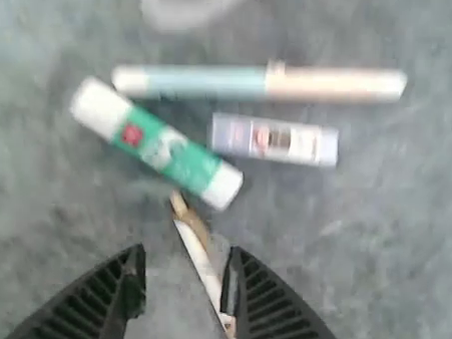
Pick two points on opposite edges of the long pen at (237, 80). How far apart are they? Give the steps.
Physical size ≈ 14.7 cm
Edge pixels: (111, 78), (406, 84)
Apparent size = √((406 − 111)² + (84 − 78)²) = 295 px
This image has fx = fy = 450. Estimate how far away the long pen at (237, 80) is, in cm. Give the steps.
Distance from the camera = focal length × physical size / apparent size = 450 × 14.7 / 295 = 22.4 cm
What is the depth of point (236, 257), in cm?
13.1
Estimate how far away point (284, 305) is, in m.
0.108
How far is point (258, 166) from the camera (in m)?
0.218
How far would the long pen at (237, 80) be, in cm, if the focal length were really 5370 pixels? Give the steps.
Distance from the camera = focal length × physical size / apparent size = 5370 × 14.7 / 295 = 267.6 cm
